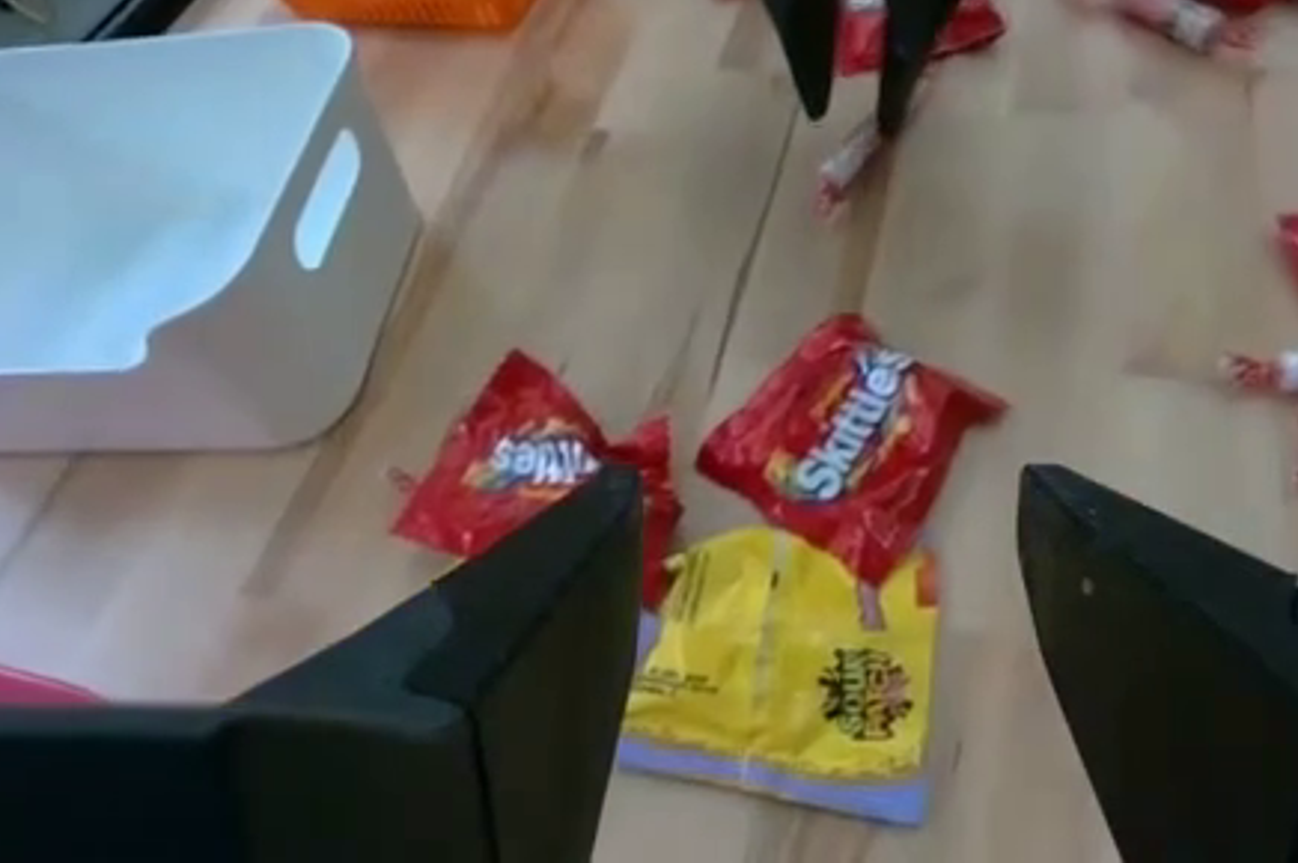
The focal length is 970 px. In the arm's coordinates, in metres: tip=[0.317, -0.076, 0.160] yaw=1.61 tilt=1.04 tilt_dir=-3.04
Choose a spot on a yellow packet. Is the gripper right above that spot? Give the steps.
Yellow packet: pixel (769, 679)
Where the gripper would land: (854, 840)
Error right in the image ≈ -0.021 m
Error up in the image ≈ 0.037 m
Image right, in the arm's axes = (cos(yaw), sin(yaw)) = (cos(1.61), sin(1.61)) = (-0.039, 0.999)
Image up, in the arm's axes = (-sin(yaw), cos(yaw)) = (-0.999, -0.039)
Move = error right × image right + error up × image up = -0.021 × (-0.039, 0.999) + 0.037 × (-0.999, -0.039) = (-0.036, -0.022) m
New position = tip + move = (0.317, -0.076) + (-0.036, -0.022) = (0.281, -0.098) m
Distance to move = √((-0.036)² + (-0.022)²) = 0.042 m
Lined up (within 0.02 m)? 0.042 ≥ 0.02, so no
